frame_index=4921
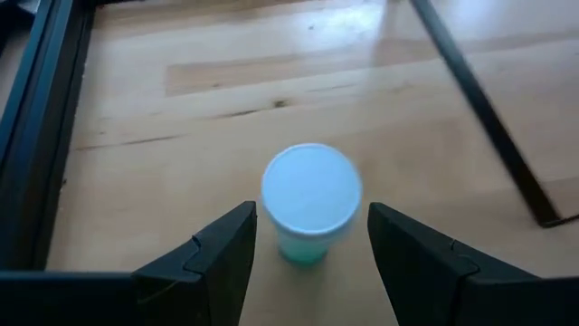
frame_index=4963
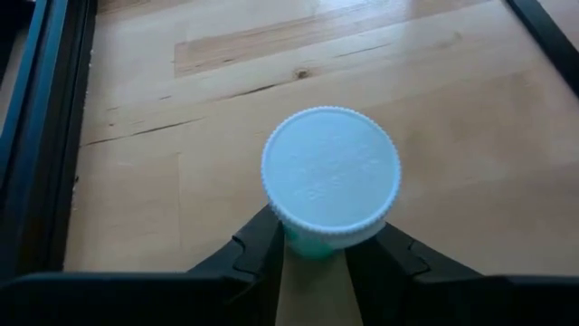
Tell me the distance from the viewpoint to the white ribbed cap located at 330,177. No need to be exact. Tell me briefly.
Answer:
6cm.
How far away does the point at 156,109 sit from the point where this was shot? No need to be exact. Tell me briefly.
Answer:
Depth: 15cm.
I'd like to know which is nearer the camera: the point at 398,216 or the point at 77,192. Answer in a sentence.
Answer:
That would be the point at 398,216.
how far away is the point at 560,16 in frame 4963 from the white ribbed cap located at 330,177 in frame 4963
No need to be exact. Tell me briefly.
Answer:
About 15cm apart.
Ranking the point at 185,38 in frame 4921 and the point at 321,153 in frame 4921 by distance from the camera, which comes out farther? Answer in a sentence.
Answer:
The point at 185,38 in frame 4921 sits farther back.
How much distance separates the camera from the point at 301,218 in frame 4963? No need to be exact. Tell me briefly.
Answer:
Looks like 5cm.
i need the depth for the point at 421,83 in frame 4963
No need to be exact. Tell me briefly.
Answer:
Approximately 13cm.
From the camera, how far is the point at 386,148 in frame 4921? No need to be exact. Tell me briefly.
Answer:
15cm from the camera.
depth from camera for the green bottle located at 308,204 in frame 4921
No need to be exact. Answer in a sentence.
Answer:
I'd say 7cm.
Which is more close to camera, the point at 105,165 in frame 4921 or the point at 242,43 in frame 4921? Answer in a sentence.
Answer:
The point at 105,165 in frame 4921 sits closer.
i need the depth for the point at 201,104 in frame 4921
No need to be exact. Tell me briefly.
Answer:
17cm, roughly.
